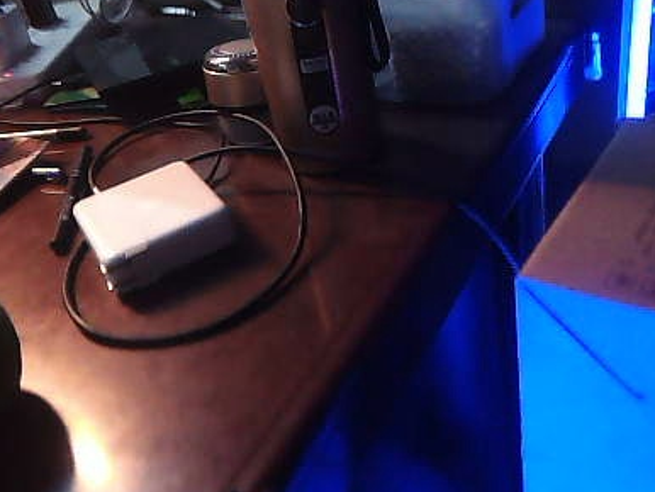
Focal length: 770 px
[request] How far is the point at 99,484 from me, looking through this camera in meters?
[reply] Approximately 0.341 metres
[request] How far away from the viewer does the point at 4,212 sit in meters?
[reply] Approximately 0.561 metres
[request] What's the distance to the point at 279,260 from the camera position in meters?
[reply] Approximately 0.452 metres
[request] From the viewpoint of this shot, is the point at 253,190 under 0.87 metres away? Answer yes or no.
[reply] Yes
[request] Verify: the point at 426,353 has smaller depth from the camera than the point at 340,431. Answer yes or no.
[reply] No
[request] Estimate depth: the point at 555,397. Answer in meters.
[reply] Approximately 0.384 metres
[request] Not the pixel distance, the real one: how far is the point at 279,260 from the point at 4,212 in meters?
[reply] Approximately 0.236 metres
